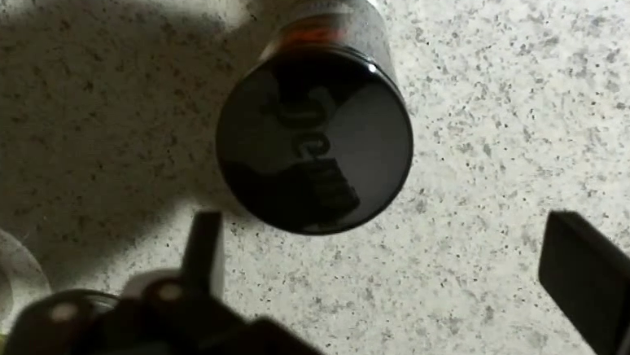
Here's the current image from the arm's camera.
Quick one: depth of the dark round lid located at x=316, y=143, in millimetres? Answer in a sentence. Seen from the camera, the dark round lid located at x=316, y=143 lies at a depth of 231 millimeters.
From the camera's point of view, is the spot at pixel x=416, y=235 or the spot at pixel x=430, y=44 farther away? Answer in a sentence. Of the spot at pixel x=430, y=44 and the spot at pixel x=416, y=235, the more distant from the viewpoint is the spot at pixel x=416, y=235.
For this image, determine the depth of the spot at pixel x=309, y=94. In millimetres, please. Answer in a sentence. Seen from the camera, the spot at pixel x=309, y=94 lies at a depth of 223 millimeters.
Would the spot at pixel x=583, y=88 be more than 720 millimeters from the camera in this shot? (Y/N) N
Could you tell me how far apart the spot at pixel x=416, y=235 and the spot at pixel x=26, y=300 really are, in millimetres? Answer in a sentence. Going straight from the spot at pixel x=416, y=235 to the spot at pixel x=26, y=300 covers 362 millimeters.
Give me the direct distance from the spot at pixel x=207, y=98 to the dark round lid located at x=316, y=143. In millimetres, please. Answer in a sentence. The dark round lid located at x=316, y=143 lies at a distance from the spot at pixel x=207, y=98 of about 239 millimeters.
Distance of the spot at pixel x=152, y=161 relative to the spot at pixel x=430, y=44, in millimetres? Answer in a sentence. The Euclidean distance from the spot at pixel x=430, y=44 to the spot at pixel x=152, y=161 measures 233 millimeters.
